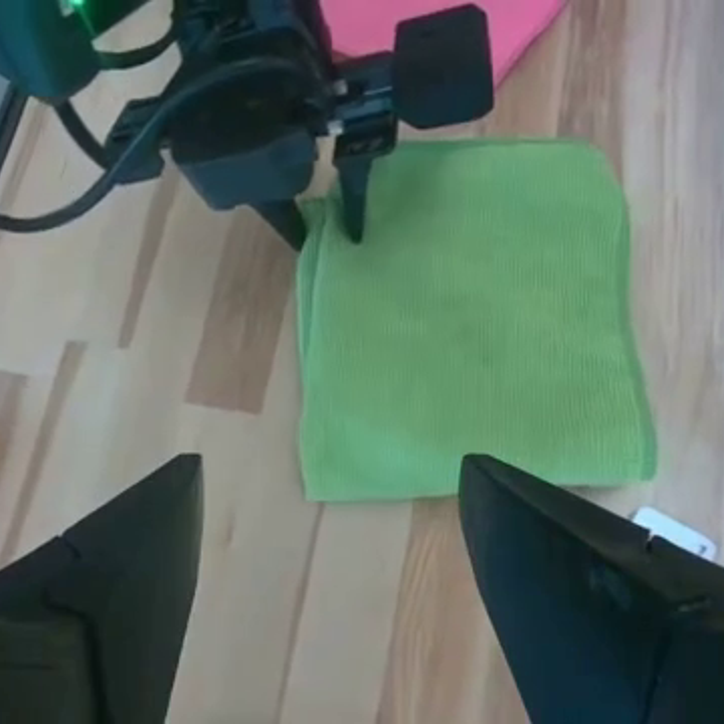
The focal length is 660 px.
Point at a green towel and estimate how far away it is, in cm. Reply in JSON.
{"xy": [471, 358], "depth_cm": 33.4}
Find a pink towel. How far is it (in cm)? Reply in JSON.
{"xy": [369, 33], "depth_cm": 40.1}
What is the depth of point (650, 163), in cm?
34.1
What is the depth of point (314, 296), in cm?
36.2
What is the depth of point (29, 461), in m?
0.38
